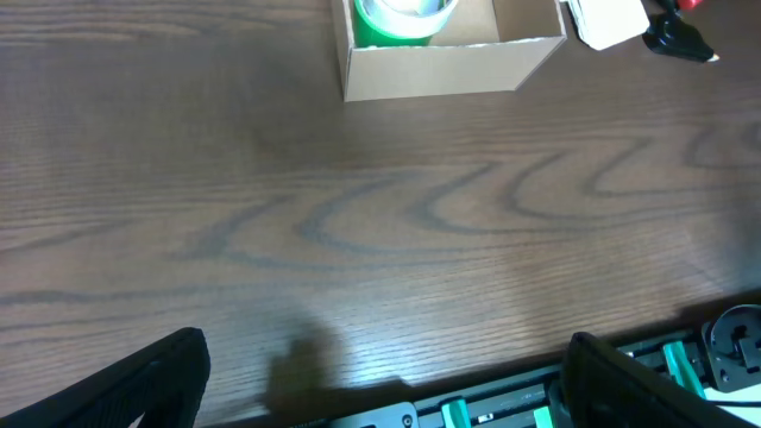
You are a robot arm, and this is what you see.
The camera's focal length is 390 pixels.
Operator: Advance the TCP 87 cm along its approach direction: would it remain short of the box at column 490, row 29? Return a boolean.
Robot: false
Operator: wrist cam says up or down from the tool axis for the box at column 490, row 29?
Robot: up
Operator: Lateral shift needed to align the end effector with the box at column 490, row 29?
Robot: 12.0 cm to the right
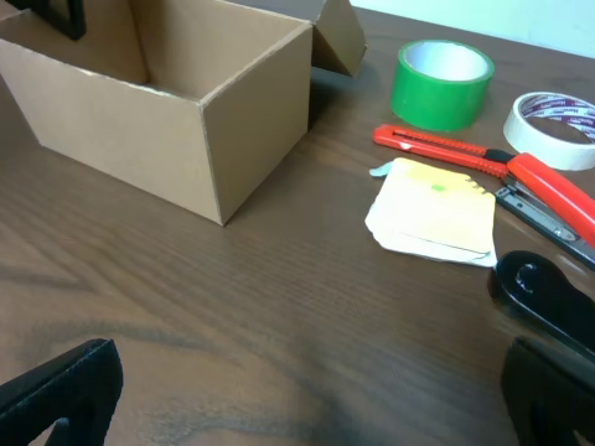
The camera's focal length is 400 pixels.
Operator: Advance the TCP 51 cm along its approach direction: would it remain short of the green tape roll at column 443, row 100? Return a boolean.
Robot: false
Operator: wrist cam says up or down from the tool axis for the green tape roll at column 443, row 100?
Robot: up
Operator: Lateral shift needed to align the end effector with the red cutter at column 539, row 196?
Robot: 16.2 cm to the right
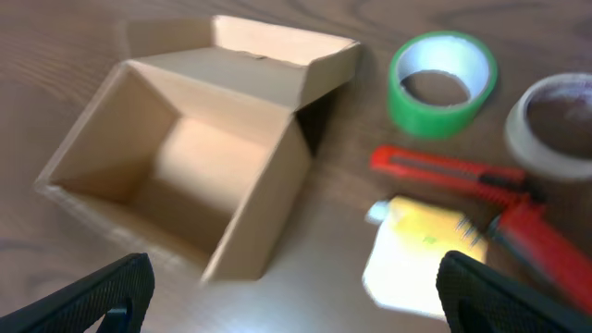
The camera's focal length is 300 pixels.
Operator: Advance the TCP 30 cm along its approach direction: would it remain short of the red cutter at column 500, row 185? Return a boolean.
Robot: false
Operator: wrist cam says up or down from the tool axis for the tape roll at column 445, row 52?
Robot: up
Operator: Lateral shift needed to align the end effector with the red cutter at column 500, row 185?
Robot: 17.9 cm to the right
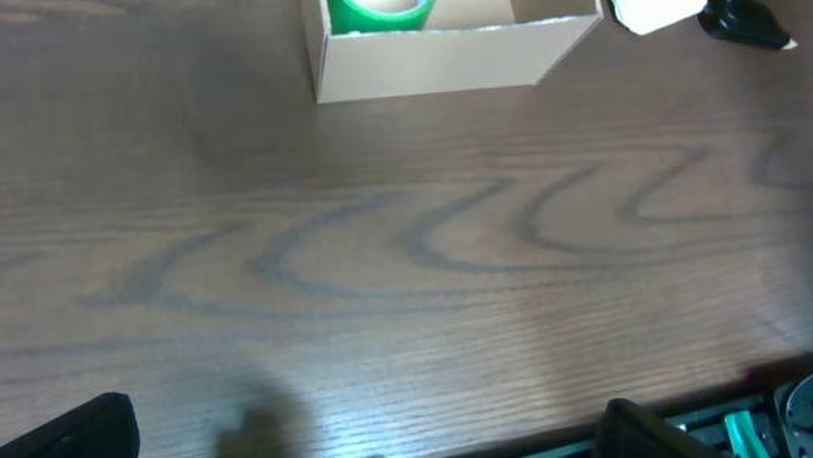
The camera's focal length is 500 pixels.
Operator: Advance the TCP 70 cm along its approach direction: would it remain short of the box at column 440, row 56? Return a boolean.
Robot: false
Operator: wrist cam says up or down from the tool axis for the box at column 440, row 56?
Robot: up
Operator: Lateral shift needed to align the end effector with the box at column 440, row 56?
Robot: 5.3 cm to the right
